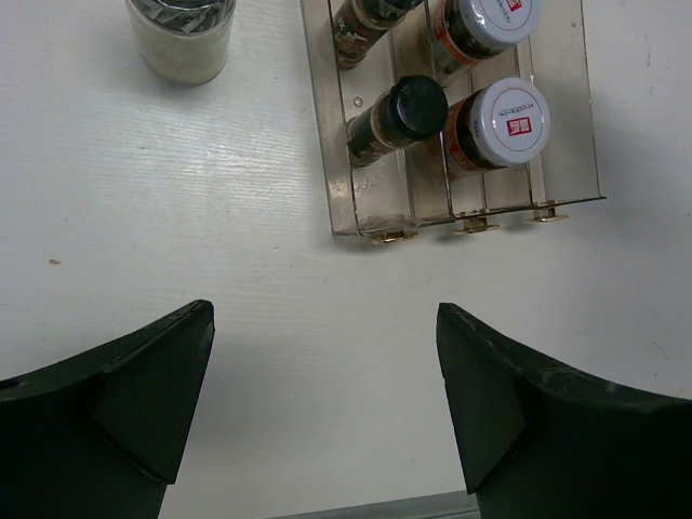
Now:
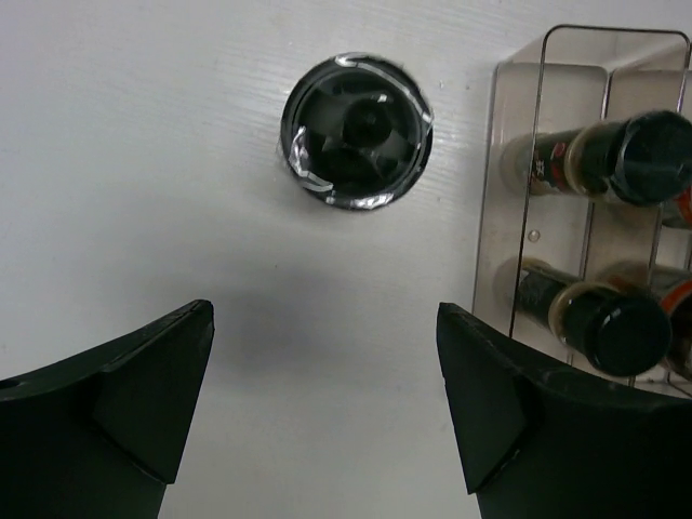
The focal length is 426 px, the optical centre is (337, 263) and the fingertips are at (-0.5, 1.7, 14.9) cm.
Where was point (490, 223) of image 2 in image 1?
[320, 93]
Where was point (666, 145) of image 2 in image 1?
out of view
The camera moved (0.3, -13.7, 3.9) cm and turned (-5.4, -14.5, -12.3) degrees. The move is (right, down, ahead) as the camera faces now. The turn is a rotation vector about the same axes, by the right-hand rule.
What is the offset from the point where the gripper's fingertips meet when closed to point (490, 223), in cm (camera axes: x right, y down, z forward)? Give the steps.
Same point in image 1: (320, 93)
Lens distortion: small
With the camera's turn undone = (320, 93) rotated by (5.4, 14.5, 12.3) degrees = (475, 50)
Parallax in y = 50 - 223 = -173 px
Pixels from centre = 50 - 263 = -213 px
Depth = (focal length * move down - pixels from centre * move ahead) / parallax = (426 * (-13.7) - (-213) * 3.9) / (-173) = (-5836.2 - (-830.7)) / (-173) = -5005.5 / (-173) = 28.9 cm
Right of the camera = (x - centre x) * depth / focal length = (490 - 337) * 28.9 / 426 = 10.4 cm
Down from the camera = (y - centre y) * depth / focal length = (223 - 263) * 28.9 / 426 = -2.7 cm
From the fingertips = (right, down, depth) - fingertips = (10.4, -2.7, 28.9) - (-0.5, 1.7, 14.9) = (10.9, -4.4, 14.0) cm
Between the fingers? no
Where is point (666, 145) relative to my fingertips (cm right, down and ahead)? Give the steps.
Same point in image 1: out of view, so can't triangulate
Depth: about 17.7 cm
Right of the camera: about 13.9 cm
Down from the camera: about -5.0 cm
From the fingertips = (right, down, depth) - fingertips = (13.9, -5.0, 17.7) - (-0.5, 1.7, 14.9) = (14.4, -6.7, 2.8) cm
Between the fingers? no
